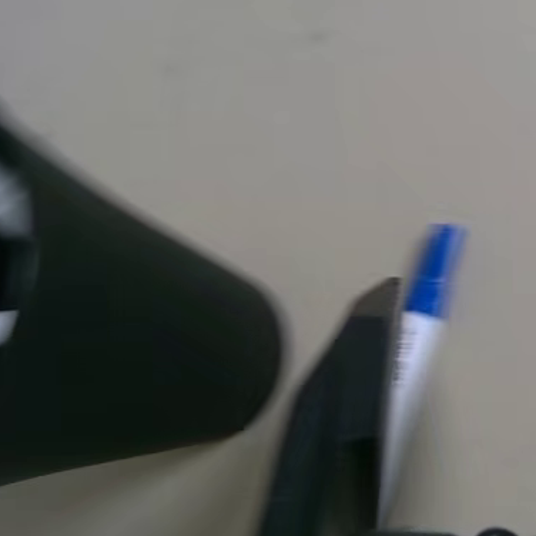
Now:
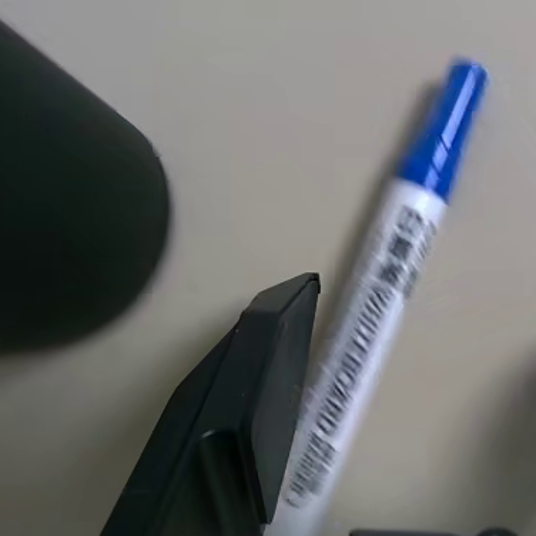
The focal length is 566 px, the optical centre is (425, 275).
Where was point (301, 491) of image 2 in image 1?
out of view
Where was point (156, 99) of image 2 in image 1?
[263, 278]
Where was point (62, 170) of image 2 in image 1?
[215, 345]
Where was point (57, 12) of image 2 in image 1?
[200, 228]
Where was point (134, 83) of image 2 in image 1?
[249, 269]
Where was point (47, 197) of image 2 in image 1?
[208, 363]
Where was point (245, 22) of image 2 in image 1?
[317, 219]
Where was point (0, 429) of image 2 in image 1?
[174, 514]
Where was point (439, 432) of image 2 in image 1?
[472, 500]
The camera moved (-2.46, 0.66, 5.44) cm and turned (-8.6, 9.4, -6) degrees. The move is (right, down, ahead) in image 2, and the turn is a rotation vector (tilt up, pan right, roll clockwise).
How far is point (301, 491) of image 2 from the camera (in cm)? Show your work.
Same point in image 1: out of view, so can't triangulate
Estimated depth ~ 13.0 cm
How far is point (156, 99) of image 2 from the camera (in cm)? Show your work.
Same point in image 1: (263, 278)
Lens distortion: small
With the camera's turn undone = (263, 278) rotated by (8.6, -9.4, 6) degrees = (159, 166)
Disparity in y = 166 - 99 = 67 px
Pixels from centre = 166 - 275 = -109 px
Depth = (focal length * move down - pixels from centre * move ahead) / disparity = (566 * 0.66 - (-109) * 5.44) / 67 = (373.56 - (-592.96)) / 67 = 966.52 / 67 = 14.4 cm
